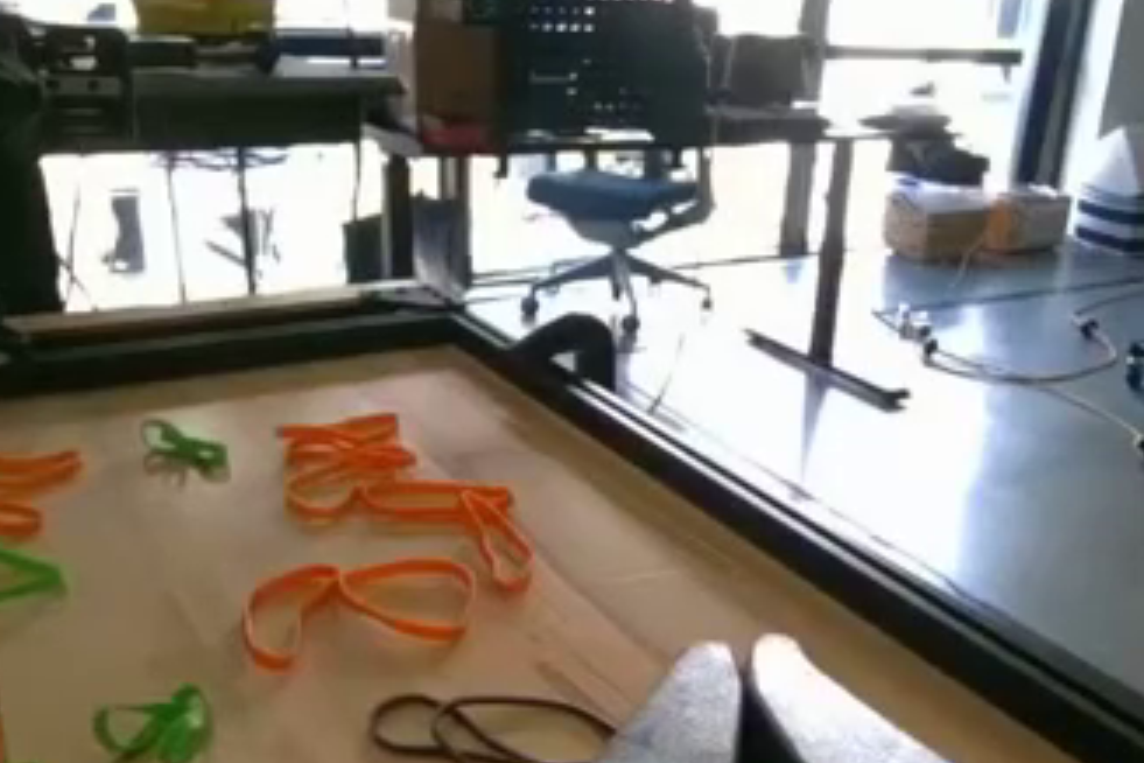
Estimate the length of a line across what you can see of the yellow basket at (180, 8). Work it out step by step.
True size ≈ 14.0 cm
Edges: (137, 8), (273, 14)
Apparent size = √((273 - 137)² + (14 - 8)²) = 136 px
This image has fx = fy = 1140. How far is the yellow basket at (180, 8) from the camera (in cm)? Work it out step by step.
Distance = focal length · true size / apparent size = 1140 · 14.0 / 136 = 117.4 cm
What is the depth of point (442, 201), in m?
3.223
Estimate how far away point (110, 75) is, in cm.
56.8
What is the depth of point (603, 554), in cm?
52.3
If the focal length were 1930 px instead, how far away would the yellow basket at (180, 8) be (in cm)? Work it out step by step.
Distance = focal length · true size / apparent size = 1930 · 14.0 / 136 = 198.7 cm
